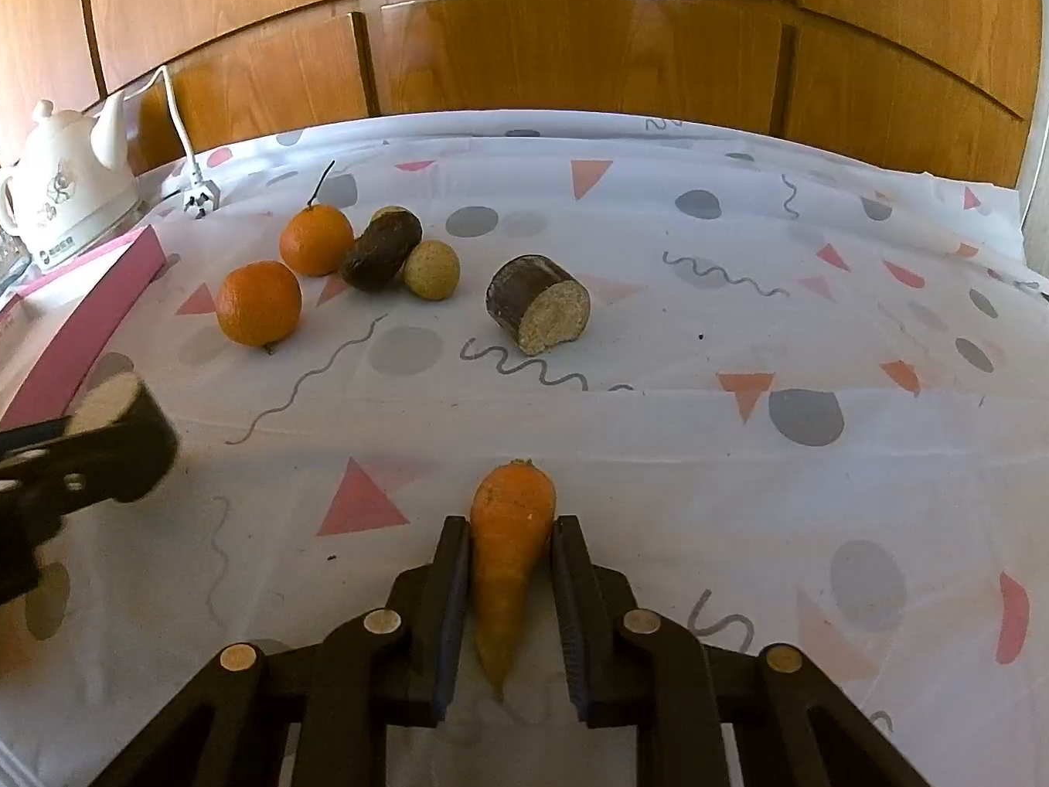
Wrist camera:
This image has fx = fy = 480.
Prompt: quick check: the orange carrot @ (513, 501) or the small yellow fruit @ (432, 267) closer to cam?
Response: The orange carrot sits closer.

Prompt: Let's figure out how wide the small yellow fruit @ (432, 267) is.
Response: Close to 0.025 metres.

